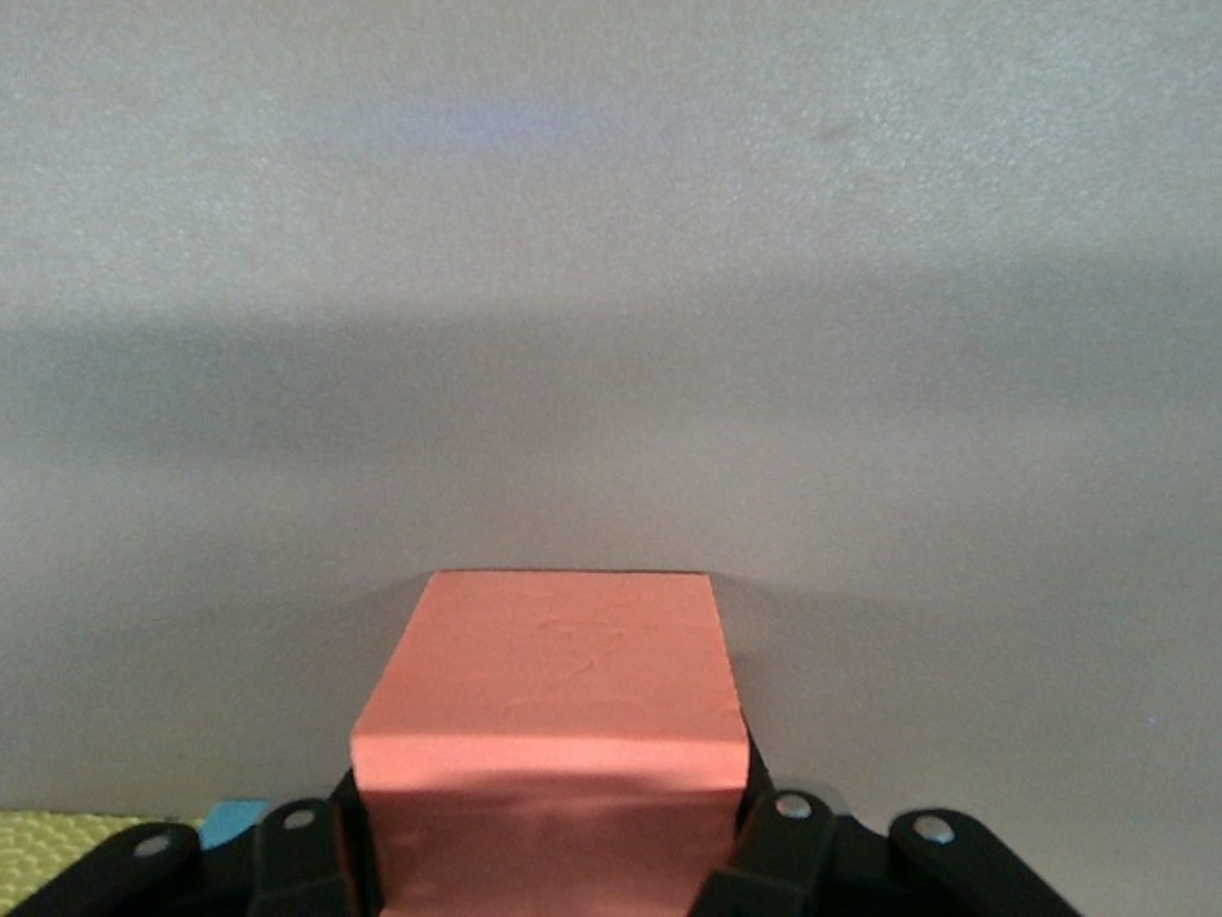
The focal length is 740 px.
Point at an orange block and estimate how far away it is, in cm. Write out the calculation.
Pixel: (548, 736)
Edges: (352, 744), (747, 744)
Apparent size = 747 - 352 = 395 px
Actual size ~ 6.0 cm
Distance = focal length * actual size / apparent size = 740 * 6.0 / 395 = 11.2 cm
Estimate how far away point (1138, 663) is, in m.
0.177
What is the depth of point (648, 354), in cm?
15.7
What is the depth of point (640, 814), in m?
0.114
